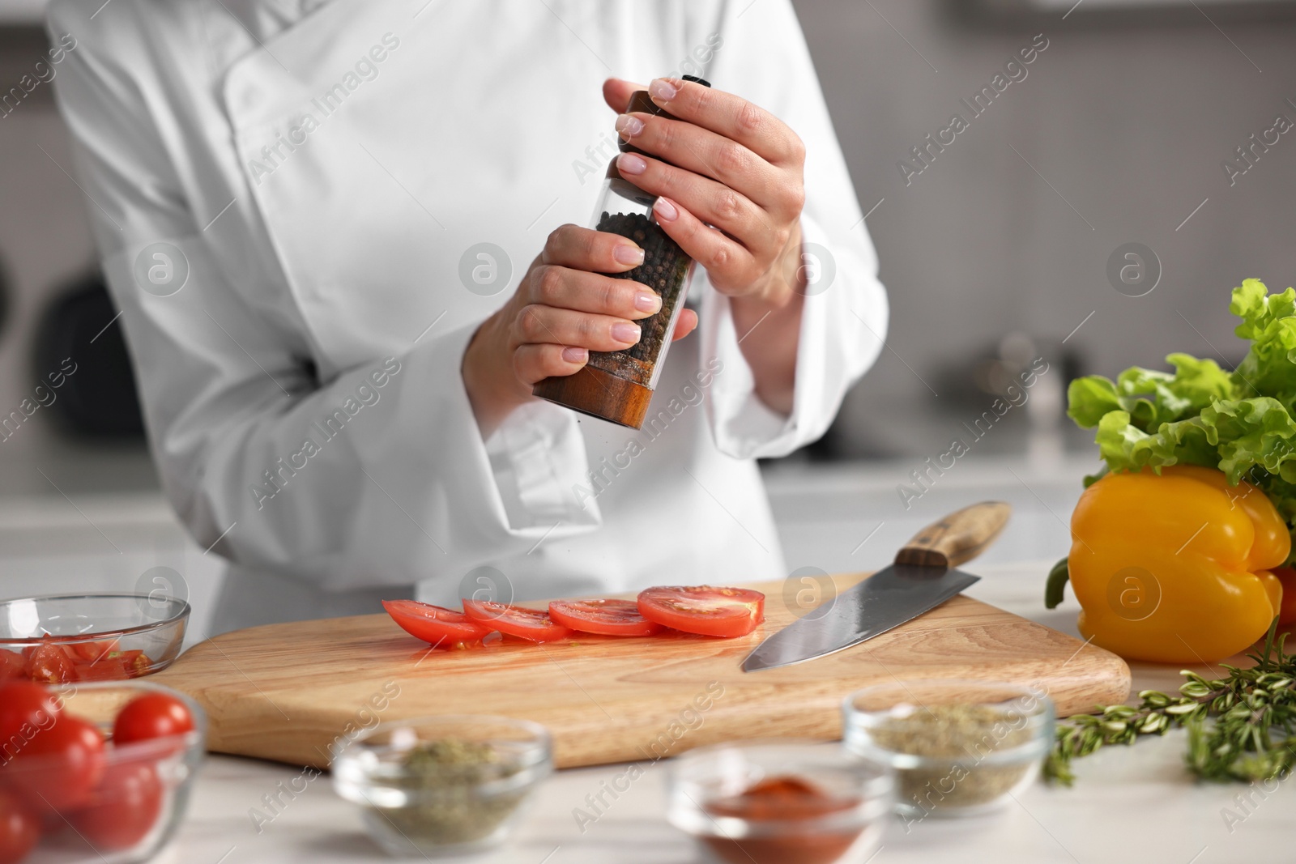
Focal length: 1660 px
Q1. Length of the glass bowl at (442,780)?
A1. That's around 0.08 metres.

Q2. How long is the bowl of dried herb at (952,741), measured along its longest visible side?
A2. Somewhere around 0.08 metres.

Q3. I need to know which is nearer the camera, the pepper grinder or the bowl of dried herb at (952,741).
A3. The bowl of dried herb is nearer the lens.

